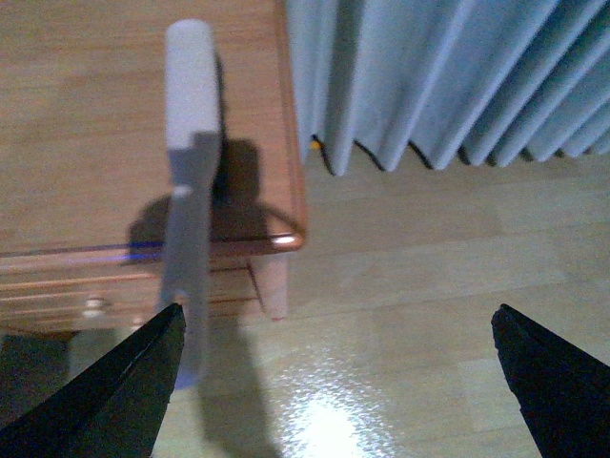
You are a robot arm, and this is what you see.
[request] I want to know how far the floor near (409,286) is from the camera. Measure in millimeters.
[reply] 774 mm
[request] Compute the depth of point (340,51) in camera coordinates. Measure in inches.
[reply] 23.0 in
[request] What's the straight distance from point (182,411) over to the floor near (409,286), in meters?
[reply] 0.489 m
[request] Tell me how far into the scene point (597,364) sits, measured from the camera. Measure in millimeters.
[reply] 75 mm
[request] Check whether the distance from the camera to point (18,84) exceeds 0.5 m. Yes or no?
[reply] no
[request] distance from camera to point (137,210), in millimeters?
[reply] 300 mm
